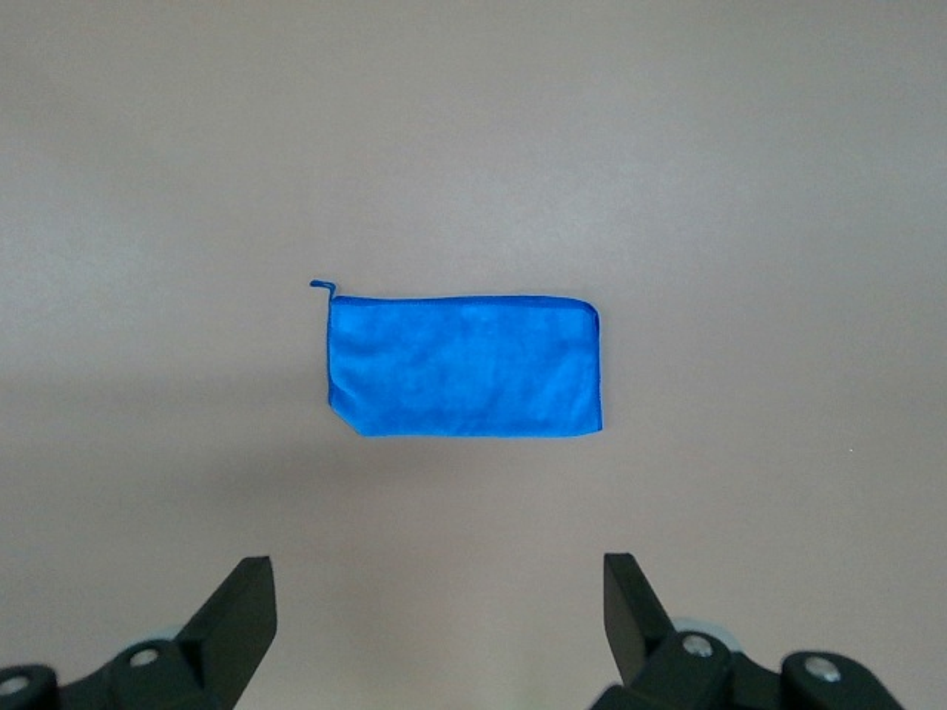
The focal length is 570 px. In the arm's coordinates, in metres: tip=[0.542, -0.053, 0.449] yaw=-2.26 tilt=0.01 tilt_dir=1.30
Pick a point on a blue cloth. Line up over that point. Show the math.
Blue cloth: pixel (465, 366)
Going straight down, the gripper lands at: (464, 365)
Error right in the image ≈ 0.001 m
Error up in the image ≈ -0.001 m
Image right, in the arm's axes = (cos(yaw), sin(yaw)) = (cos(-2.26), sin(-2.26)) = (-0.636, -0.772)
Image up, in the arm's axes = (-sin(yaw), cos(yaw)) = (0.772, -0.636)
Move = error right × image right + error up × image up = 0.001 × (-0.636, -0.772) + (-0.001) × (0.772, -0.636) = (-0.001, 0.000) m
New position = tip + move = (0.542, -0.053) + (-0.001, 0.000) = (0.541, -0.053) m
Distance to move = √((-0.001)² + 0.000²) = 0.001 m
Lined up before the move (within 0.02 m)? 0.001 < 0.02, so yes
